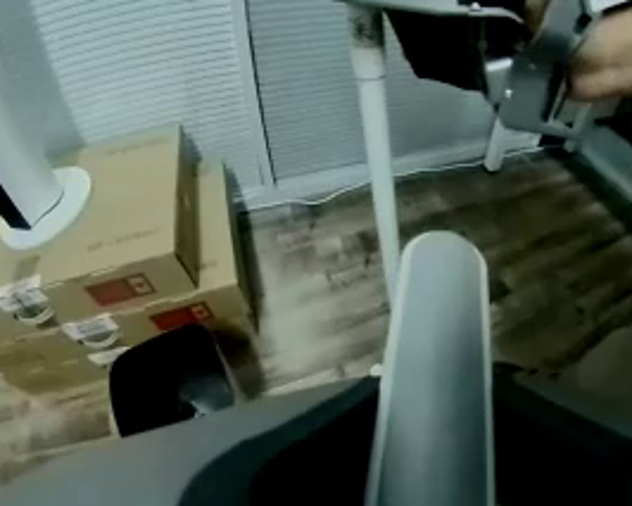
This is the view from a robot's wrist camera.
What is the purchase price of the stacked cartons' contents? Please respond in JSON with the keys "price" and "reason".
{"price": null, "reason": "The price cannot be determined from the photo."}

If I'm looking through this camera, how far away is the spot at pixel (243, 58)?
857 millimetres.

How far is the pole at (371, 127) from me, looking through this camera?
234 millimetres.

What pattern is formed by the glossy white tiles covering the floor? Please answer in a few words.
None; the floor is wood-look planks.

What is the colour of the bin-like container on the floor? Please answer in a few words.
Black

